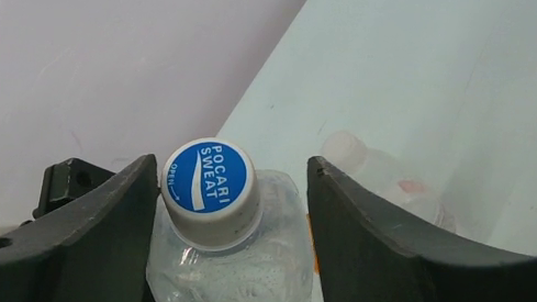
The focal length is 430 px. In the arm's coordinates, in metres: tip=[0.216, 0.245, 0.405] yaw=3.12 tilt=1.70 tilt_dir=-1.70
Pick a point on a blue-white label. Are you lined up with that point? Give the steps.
Blue-white label: at (205, 177)
Where the gripper would land if it went straight down: (230, 165)
Offset right in the picture ≈ -0.007 m
Offset up in the picture ≈ -0.005 m
Picture right, in the arm's axes = (cos(yaw), sin(yaw)) = (cos(3.12), sin(3.12)) = (-1.000, 0.022)
Picture up, in the arm's axes = (-sin(yaw), cos(yaw)) = (-0.022, -1.000)
Move = offset right × picture right + offset up × picture up = -0.007 × (-1.000, 0.022) + (-0.005) × (-0.022, -1.000) = (0.007, 0.005) m
Goal = tip + move = (0.216, 0.245) + (0.007, 0.005) = (0.223, 0.250) m
Distance to move = √(0.007² + 0.005²) = 0.009 m
Lined up (within 0.02 m)? 0.009 < 0.02, so yes
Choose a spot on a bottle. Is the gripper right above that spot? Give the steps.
Bottle: at (231, 254)
Where the gripper would land if it went straight down: (230, 165)
Offset right in the picture ≈ -0.026 m
Offset up in the picture ≈ -0.010 m
Picture right, in the arm's axes = (cos(yaw), sin(yaw)) = (cos(3.12), sin(3.12)) = (-1.000, 0.022)
Picture up, in the arm's axes = (-sin(yaw), cos(yaw)) = (-0.022, -1.000)
Move = offset right × picture right + offset up × picture up = -0.026 × (-1.000, 0.022) + (-0.010) × (-0.022, -1.000) = (0.026, 0.009) m
Goal = tip + move = (0.216, 0.245) + (0.026, 0.009) = (0.242, 0.254) m
Distance to move = √(0.026² + 0.009²) = 0.028 m
Lined up (within 0.02 m)? 0.028 ≥ 0.02, so no
